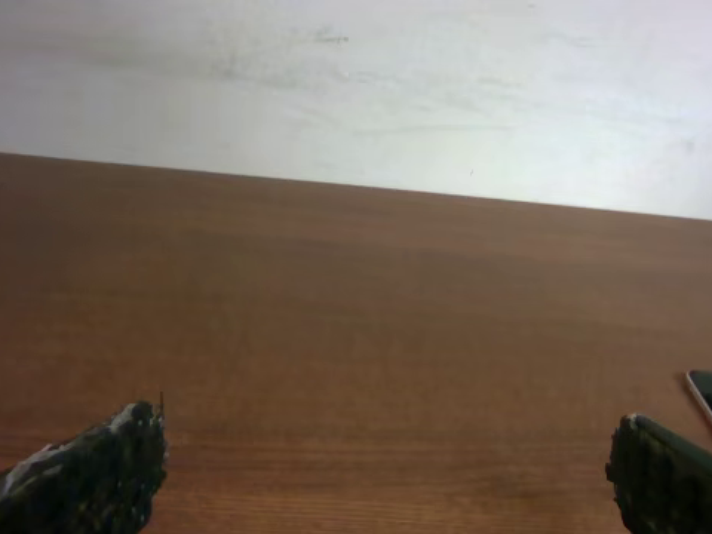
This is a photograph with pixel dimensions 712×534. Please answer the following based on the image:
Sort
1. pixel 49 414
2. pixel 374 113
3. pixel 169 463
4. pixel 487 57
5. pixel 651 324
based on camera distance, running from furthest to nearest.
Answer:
1. pixel 374 113
2. pixel 487 57
3. pixel 651 324
4. pixel 49 414
5. pixel 169 463

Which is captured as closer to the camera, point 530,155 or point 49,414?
point 49,414

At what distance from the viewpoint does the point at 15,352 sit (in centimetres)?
34.4

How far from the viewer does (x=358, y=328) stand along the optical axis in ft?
1.259

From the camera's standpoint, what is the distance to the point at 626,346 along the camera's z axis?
38.1 cm

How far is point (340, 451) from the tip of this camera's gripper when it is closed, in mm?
207

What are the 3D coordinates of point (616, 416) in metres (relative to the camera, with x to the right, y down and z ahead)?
(0.180, 0.103, 0.317)

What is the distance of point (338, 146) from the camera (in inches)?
23.70

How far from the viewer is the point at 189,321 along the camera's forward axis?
382 mm

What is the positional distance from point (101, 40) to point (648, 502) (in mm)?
654

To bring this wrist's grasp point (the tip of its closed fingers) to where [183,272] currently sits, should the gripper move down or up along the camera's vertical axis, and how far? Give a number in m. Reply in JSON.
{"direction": "up", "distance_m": 0.029}

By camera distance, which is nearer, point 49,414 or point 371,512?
point 371,512

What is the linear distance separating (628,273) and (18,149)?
0.735 meters

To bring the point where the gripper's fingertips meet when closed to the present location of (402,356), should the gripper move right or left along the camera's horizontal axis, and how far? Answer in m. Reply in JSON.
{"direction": "right", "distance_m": 0.028}

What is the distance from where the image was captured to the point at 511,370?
1.153 ft

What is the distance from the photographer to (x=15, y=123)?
61.6 centimetres

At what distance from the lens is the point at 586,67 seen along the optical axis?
53.2 centimetres

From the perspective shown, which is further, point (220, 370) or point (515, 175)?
point (515, 175)

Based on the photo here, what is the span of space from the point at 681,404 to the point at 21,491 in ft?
1.280

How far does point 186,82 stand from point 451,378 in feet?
1.511

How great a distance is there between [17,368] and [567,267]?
0.471m

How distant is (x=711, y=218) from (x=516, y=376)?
0.477 m

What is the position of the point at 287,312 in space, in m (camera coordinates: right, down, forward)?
(-0.055, 0.037, 0.398)

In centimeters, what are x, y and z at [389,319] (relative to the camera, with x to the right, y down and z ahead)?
(2.8, 4.3, 39.7)

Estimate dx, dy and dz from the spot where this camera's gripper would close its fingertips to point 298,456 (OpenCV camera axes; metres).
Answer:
(-0.040, 0.076, 0.188)

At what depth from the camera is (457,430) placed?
0.303 m

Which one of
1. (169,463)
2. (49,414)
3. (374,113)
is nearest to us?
(169,463)
